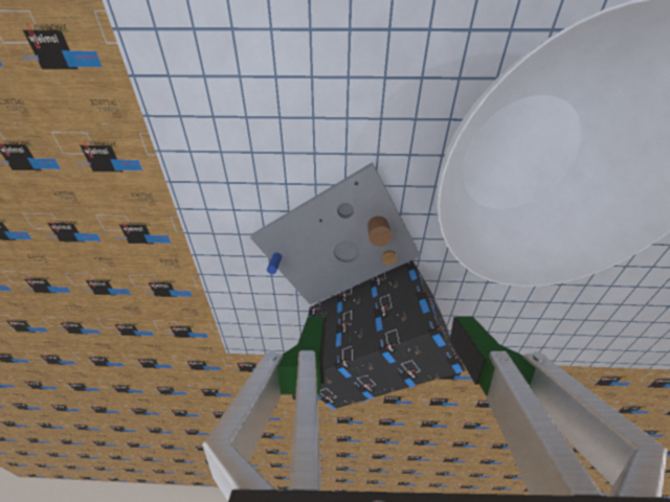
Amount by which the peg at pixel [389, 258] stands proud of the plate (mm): 6
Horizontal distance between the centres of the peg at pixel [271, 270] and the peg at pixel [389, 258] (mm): 170
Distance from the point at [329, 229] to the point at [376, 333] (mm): 153
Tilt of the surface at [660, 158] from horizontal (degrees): 59
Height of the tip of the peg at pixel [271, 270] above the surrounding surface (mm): 36
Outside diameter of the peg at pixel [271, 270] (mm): 15
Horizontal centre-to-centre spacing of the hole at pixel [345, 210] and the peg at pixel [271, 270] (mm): 128
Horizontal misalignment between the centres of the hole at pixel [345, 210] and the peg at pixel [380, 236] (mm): 51
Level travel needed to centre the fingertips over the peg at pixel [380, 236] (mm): 56
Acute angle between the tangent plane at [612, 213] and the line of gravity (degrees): 31
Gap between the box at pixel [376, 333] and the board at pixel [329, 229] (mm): 8
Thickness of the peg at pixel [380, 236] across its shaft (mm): 30
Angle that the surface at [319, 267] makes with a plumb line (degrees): 90
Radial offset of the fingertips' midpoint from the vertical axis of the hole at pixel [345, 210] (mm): 37
